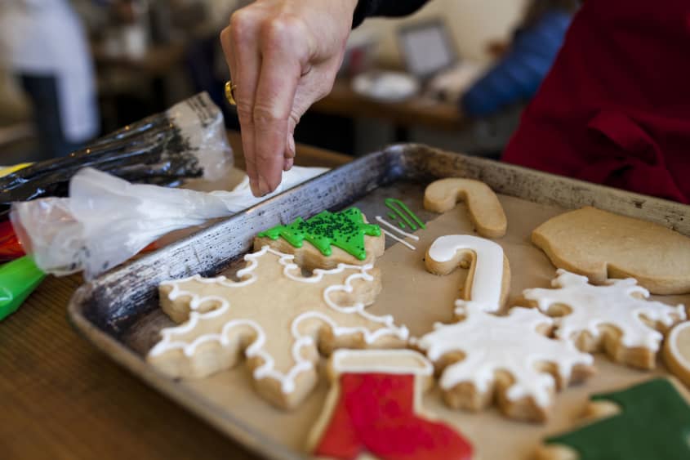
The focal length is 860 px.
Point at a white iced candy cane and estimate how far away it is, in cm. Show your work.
Location: (482, 267)
Opposite edges: (449, 234), (500, 307)
Span in pixels = √((500 − 449)² + (307 − 234)²) = 89 px
Actual span ≈ 5.5 cm
Distance from the camera = focal length × actual span ÷ span in pixels = 860 × 5.5 ÷ 89 = 53.1 cm
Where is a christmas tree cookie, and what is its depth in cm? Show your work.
Location: (326, 240)
Opposite edges: (254, 240), (385, 240)
Span in pixels = 385 − 254 = 131 px
Actual span ≈ 8.5 cm
Distance from the camera = focal length × actual span ÷ span in pixels = 860 × 8.5 ÷ 131 = 55.8 cm
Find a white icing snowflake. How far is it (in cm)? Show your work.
Location: (504, 353)
Opposite edges: (417, 341), (589, 364)
Span in pixels = √((589 − 417)² + (364 − 341)²) = 174 px
Actual span ≈ 9.1 cm
Distance from the camera = focal length × actual span ÷ span in pixels = 860 × 9.1 ÷ 174 = 45.0 cm
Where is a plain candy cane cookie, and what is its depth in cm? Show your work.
Location: (474, 201)
Opposite edges: (429, 185), (507, 222)
Span in pixels = √((507 − 429)² + (222 − 185)²) = 86 px
Actual span ≈ 6.2 cm
Distance from the camera = focal length × actual span ÷ span in pixels = 860 × 6.2 ÷ 86 = 62.0 cm
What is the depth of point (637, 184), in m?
0.603
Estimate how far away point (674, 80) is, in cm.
59.9
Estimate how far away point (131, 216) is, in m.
0.540
